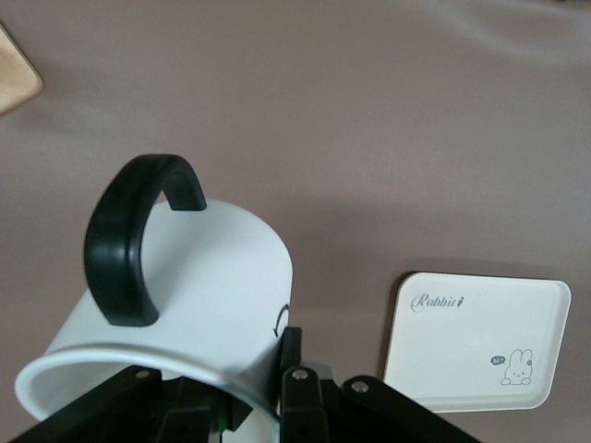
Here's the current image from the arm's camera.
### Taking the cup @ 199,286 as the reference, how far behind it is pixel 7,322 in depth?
It's 295 mm farther away.

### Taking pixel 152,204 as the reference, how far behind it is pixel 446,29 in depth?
It's 376 mm farther away.

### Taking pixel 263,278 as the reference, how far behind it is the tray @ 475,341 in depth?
It's 417 mm farther away.

